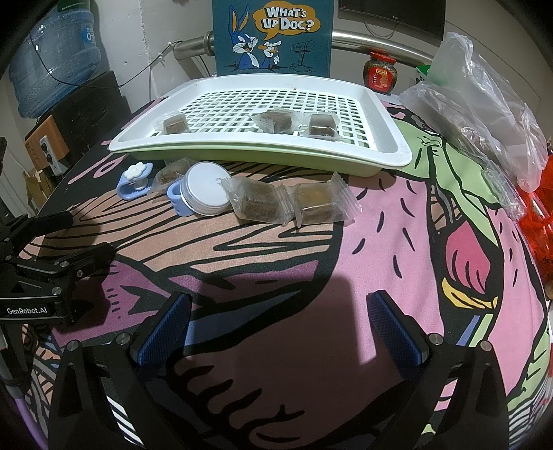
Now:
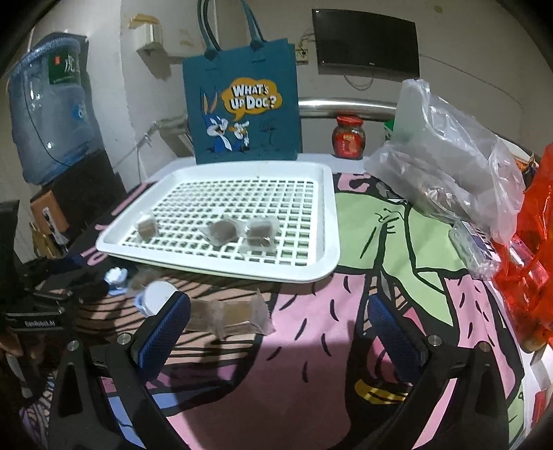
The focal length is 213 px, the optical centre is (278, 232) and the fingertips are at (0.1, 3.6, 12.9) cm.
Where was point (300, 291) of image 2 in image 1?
[369, 186]
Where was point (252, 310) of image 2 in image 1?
[333, 193]
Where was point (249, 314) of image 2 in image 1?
[331, 196]
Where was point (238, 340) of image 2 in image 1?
[314, 231]
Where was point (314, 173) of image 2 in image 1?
[355, 93]
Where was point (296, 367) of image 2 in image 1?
[386, 261]
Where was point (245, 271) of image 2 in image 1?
[321, 148]
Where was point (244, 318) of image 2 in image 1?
[328, 200]
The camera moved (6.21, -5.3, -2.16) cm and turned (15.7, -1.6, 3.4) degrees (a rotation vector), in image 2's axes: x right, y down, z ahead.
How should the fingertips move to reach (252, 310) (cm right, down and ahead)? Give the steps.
Match in image 1: (333, 193)
Lens distortion: small
With the camera's turn undone = (333, 193) rotated by (-15.7, 1.6, -3.4) degrees = (338, 248)
Shift in x = 338 − 252 = 86 px
Pixels from centre = 338 − 278 = 60 px
Depth = (focal length × move right − pixels from centre × move ahead) ÷ shift = (213 × 6.21 − 60 × (-2.16)) ÷ 86 = (1322.73 − (-129.6)) ÷ 86 = 1452.33 ÷ 86 = 16.9 cm
Right of the camera ≈ -2.1 cm
Down from the camera ≈ 6.5 cm
From the fingertips = (right, down, depth) − fingertips = (-2.1, 6.5, 16.9) − (0.1, 3.6, 12.9) = (-2.2, 2.9, 4.0) cm
Between the fingers? no
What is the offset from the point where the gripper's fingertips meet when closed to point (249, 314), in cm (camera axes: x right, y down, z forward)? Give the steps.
Match in image 1: (331, 196)
Lens distortion: small
With the camera's turn undone = (331, 196) rotated by (-15.7, 1.6, -3.4) degrees = (336, 251)
Shift in x = 336 − 249 = 87 px
Pixels from centre = 336 − 278 = 58 px
Depth = (focal length × move right − pixels from centre × move ahead) ÷ shift = (213 × 6.21 − 58 × (-2.16)) ÷ 87 = (1322.73 − (-125.28)) ÷ 87 = 1448.01 ÷ 87 = 16.6 cm
Right of the camera ≈ -2.4 cm
Down from the camera ≈ 6.8 cm
From the fingertips = (right, down, depth) − fingertips = (-2.4, 6.8, 16.6) − (0.1, 3.6, 12.9) = (-2.5, 3.2, 3.7) cm
Between the fingers? no
